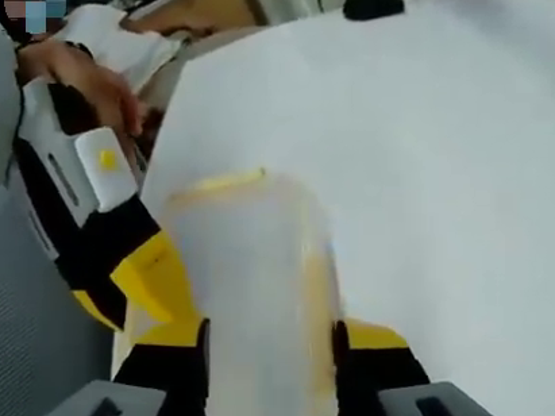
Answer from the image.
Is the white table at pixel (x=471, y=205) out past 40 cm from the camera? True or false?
false
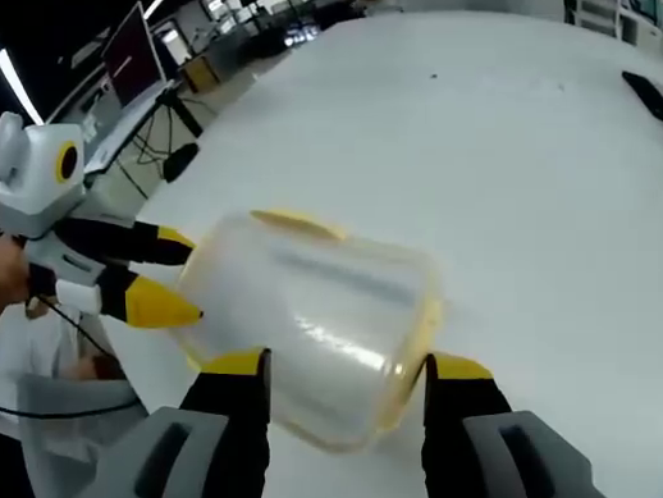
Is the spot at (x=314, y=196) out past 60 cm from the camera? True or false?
false
